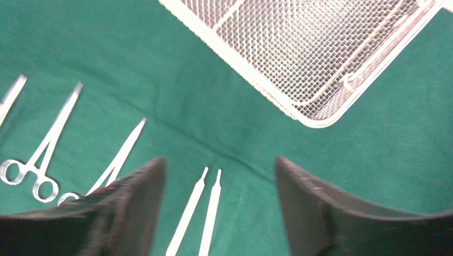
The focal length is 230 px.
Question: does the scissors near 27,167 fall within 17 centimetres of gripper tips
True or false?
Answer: False

